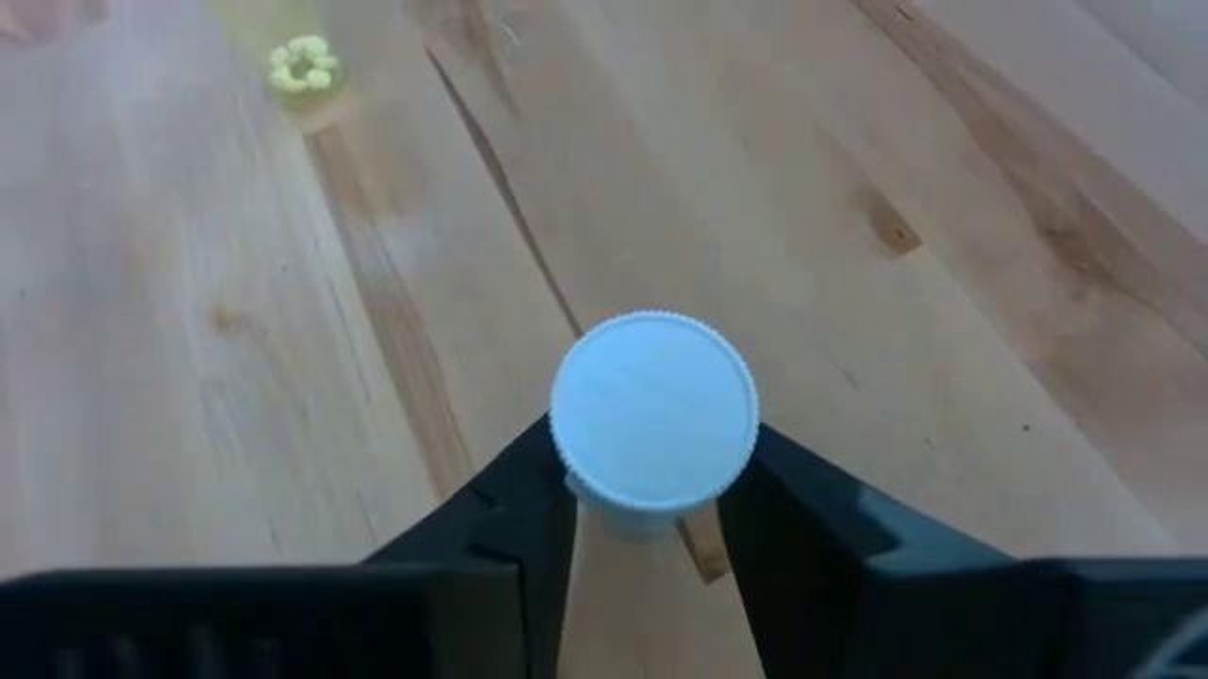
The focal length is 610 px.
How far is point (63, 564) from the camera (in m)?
0.133
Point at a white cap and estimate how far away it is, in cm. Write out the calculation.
Pixel: (655, 398)
Edge pixels: (551, 400), (757, 423)
Size in the image = √((757 − 551)² + (423 − 400)²) = 207 px
Physical size ≈ 2.6 cm
Distance from the camera = focal length × physical size ÷ size in the image = 610 × 2.6 ÷ 207 = 7.7 cm
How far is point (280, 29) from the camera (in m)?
0.194
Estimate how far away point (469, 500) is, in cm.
7.0
